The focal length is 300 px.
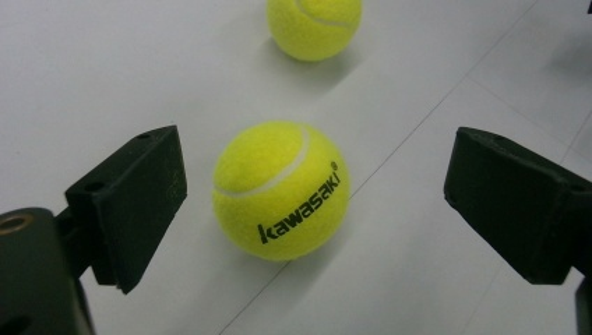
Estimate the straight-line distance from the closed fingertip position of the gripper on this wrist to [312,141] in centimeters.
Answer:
2.5

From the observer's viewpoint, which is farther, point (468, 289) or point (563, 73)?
point (563, 73)

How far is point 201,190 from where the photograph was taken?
179mm

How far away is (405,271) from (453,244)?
0.120 feet

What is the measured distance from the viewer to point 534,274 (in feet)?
0.23

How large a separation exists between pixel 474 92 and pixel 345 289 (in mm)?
188

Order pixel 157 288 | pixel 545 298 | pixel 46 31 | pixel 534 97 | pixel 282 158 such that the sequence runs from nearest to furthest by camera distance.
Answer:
pixel 282 158 → pixel 157 288 → pixel 545 298 → pixel 46 31 → pixel 534 97

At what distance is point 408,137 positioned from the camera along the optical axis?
0.21 m

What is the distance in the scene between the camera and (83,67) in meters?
0.21

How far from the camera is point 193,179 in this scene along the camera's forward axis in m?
0.18

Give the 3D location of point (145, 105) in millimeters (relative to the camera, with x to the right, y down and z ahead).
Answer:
(-100, -42, 201)

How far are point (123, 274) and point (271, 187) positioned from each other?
0.205ft

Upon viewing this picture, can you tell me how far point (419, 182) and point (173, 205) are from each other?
161mm

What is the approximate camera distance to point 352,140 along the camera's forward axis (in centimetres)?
20.7

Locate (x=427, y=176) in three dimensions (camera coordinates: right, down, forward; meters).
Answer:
(0.088, 0.006, 0.202)

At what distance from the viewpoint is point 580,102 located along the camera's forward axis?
25.1 cm

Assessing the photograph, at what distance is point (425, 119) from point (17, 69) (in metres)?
0.29

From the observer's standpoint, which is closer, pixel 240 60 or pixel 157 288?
pixel 157 288

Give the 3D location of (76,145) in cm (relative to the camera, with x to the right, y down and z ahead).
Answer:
(-13.4, -1.3, 18.3)

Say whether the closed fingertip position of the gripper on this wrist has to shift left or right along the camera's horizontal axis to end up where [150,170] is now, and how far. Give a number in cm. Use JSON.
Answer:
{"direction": "left", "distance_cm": 4.2}

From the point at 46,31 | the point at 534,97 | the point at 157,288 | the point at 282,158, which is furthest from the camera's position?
the point at 534,97

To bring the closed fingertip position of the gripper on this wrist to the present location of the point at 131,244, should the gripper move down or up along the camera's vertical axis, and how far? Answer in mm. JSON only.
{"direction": "down", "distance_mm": 23}

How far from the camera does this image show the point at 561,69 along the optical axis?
267mm

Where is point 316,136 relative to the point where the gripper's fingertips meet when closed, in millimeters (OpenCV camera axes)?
(4, -10, 29)

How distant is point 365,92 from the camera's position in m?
0.23

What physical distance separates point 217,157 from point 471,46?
9.44 inches
